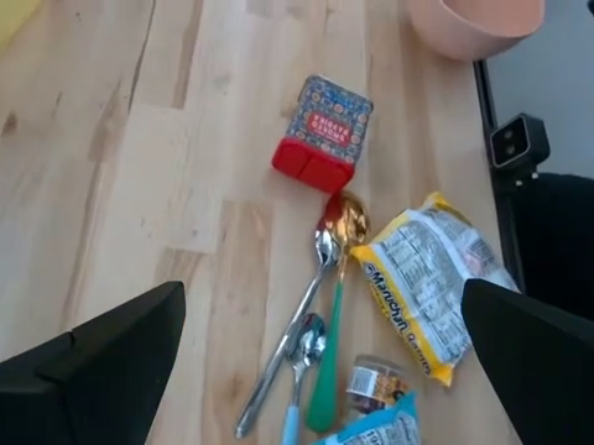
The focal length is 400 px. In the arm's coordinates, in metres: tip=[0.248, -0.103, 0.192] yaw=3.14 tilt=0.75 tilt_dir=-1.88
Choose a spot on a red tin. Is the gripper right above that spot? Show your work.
Red tin: at (322, 124)
Going straight down, the gripper lands at: (229, 347)
Gap right in the image ≈ 0.065 m
Gap up in the image ≈ 0.177 m
Image right, in the arm's axes = (cos(yaw), sin(yaw)) = (cos(3.14), sin(3.14)) = (-1.000, 0.002)
Image up, in the arm's axes = (-sin(yaw), cos(yaw)) = (-0.002, -1.000)
Move = gap right * image right + gap up * image up = 0.065 * (-1.000, 0.002) + 0.177 * (-0.002, -1.000) = (-0.065, -0.177) m
Target = tip + move = (0.248, -0.103) + (-0.065, -0.177) = (0.183, -0.280) m
Length of the move = sqrt((-0.065)^2 + (-0.177)^2) = 0.189 m
Lined up (within 0.02 m)? 0.189 >= 0.02, so no
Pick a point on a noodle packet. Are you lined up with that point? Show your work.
Noodle packet: at (433, 291)
Going straight down, the gripper lands at: (229, 347)
Gap right in the image ≈ 0.153 m
Gap up in the image ≈ 0.041 m
Image right, in the arm's axes = (cos(yaw), sin(yaw)) = (cos(3.14), sin(3.14)) = (-1.000, 0.002)
Image up, in the arm's axes = (-sin(yaw), cos(yaw)) = (-0.002, -1.000)
Move = gap right * image right + gap up * image up = 0.153 * (-1.000, 0.002) + 0.041 * (-0.002, -1.000) = (-0.153, -0.041) m
Target = tip + move = (0.248, -0.103) + (-0.153, -0.041) = (0.095, -0.144) m
Length of the move = sqrt((-0.153)^2 + (-0.041)^2) = 0.158 m
Lined up (within 0.02 m)? 0.158 >= 0.02, so no
